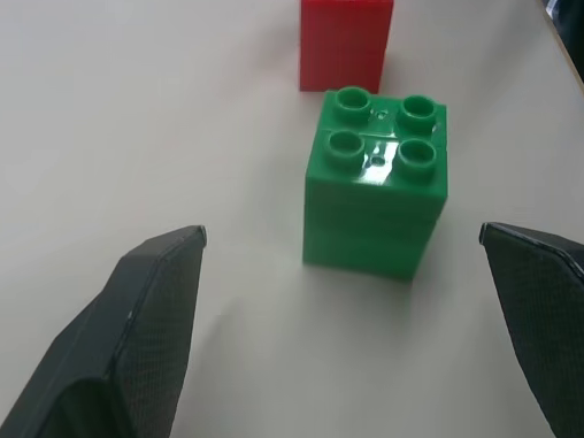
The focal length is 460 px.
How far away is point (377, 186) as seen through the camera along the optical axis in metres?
0.100

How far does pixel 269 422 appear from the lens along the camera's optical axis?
0.100 metres

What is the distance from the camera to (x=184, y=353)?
0.082 metres

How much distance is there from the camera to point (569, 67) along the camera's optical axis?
7.37 inches

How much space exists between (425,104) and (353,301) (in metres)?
0.054

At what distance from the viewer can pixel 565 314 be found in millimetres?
73

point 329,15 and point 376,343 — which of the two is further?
point 329,15

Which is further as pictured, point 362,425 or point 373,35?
point 373,35

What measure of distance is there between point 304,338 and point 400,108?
61 mm

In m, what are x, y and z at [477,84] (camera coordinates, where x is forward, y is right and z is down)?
(0.177, 0.073, -0.053)

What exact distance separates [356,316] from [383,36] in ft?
0.327

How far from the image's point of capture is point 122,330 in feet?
0.203

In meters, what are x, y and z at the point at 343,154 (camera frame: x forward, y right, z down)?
(0.099, 0.011, -0.014)

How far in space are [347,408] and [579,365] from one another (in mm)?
50

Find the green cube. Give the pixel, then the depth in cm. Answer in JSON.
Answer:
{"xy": [375, 184], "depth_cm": 10.0}

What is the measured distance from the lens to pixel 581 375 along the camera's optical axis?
6.9cm

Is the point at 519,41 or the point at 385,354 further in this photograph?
the point at 519,41

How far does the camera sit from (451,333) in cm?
11.2
